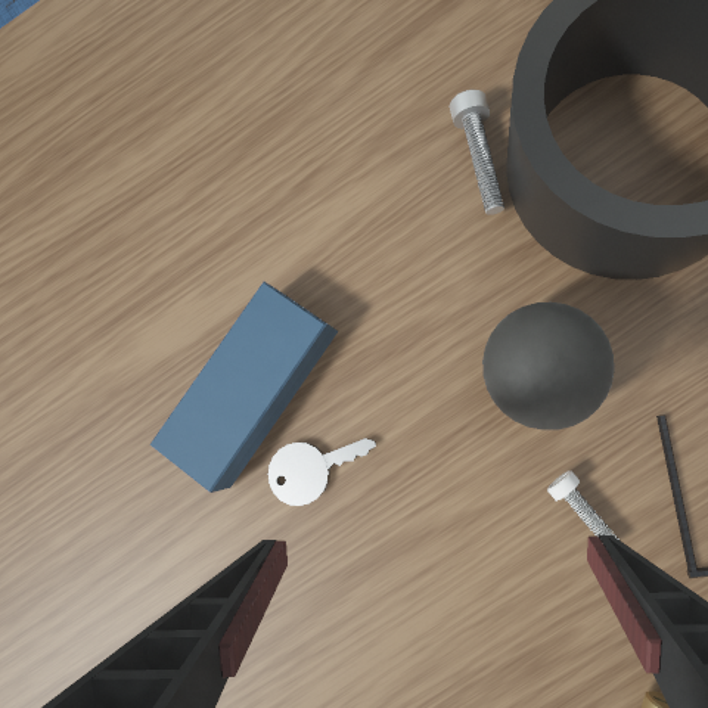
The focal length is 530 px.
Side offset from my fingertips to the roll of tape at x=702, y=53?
Measured left/right from the fingertips, the roll of tape at x=702, y=53 sits 9.8 cm to the right.
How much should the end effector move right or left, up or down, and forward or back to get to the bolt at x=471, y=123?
Seen from the gripper's frame, the fingertips reach the bolt at x=471, y=123 by moving 1.5 cm to the right, 12.1 cm up and 10.9 cm forward.
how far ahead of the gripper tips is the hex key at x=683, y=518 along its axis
For the fingertips to be even with the hex key at x=683, y=518, the arm must advance 6.4 cm.
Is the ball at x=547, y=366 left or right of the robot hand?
In this image, the ball at x=547, y=366 sits on the gripper's right.
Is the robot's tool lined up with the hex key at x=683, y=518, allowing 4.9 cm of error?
no
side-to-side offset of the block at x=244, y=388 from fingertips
Lining my fingers up with the block at x=244, y=388 takes a sideways move of 7.2 cm to the left.
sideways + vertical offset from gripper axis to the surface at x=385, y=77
Lining the jaws up with the surface at x=385, y=77 requires a translation of 2.1 cm to the left and 14.6 cm up.
